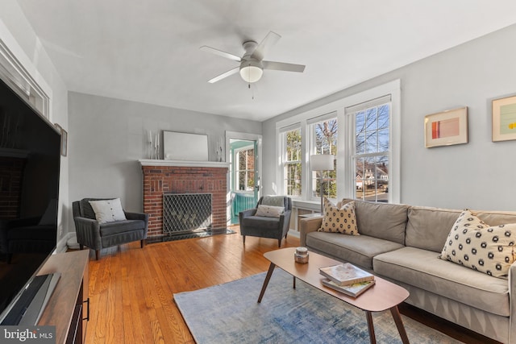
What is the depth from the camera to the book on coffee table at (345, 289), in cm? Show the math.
Edge pixels: (321, 282), (374, 284)
Physical size parallel to the image plane ≈ 33.0 cm
Size in the image = √((374 - 321)² + (284 - 282)²) = 53 px
Focal length ≈ 240 px
Depth = focal length × physical size / size in the image = 240 × 33.0 / 53 = 149.4 cm
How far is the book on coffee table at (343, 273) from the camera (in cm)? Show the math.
Edge pixels: (319, 269), (374, 279)
Physical size parallel to the image plane ≈ 37.5 cm
Size in the image = √((374 - 319)² + (279 - 269)²) = 56 px
Depth = focal length × physical size / size in the image = 240 × 37.5 / 56 = 160.7 cm
